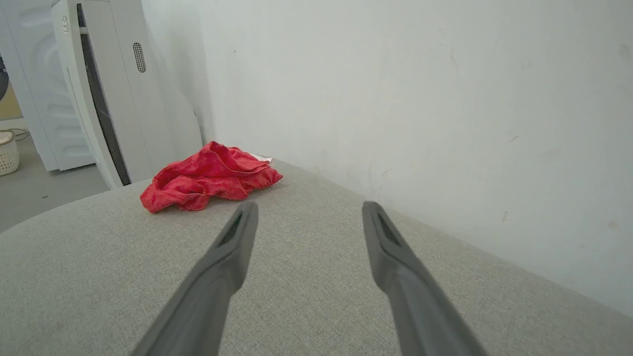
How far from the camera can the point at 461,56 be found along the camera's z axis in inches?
17.62

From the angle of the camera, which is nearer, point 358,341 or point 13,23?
point 358,341

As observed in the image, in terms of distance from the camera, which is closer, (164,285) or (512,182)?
(164,285)

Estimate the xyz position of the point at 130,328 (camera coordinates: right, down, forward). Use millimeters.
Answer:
(-160, 130, 223)

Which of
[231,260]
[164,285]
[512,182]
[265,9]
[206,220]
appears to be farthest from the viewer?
[265,9]

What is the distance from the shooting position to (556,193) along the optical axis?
1.316 feet

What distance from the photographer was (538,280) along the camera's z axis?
0.306 metres

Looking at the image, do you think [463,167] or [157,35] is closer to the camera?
[463,167]

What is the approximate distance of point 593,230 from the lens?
14.91 inches

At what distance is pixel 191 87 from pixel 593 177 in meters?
1.265

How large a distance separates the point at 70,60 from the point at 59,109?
0.799 metres

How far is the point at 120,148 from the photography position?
0.913 meters

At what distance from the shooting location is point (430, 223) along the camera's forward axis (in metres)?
0.561

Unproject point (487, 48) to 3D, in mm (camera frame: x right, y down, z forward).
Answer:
(256, -194, 420)

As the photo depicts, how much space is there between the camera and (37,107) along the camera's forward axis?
129.2cm

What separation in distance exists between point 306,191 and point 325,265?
0.196 metres

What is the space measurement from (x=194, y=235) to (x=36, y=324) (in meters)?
0.164

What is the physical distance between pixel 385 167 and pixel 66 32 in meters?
0.940

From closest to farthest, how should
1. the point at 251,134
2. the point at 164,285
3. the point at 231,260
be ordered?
1. the point at 231,260
2. the point at 164,285
3. the point at 251,134

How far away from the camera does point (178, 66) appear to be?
3.947 ft

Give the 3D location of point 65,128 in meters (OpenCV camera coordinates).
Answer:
(-1.314, -0.260, 1.401)

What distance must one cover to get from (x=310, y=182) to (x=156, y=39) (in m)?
1.240

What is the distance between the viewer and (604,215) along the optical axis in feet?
1.201
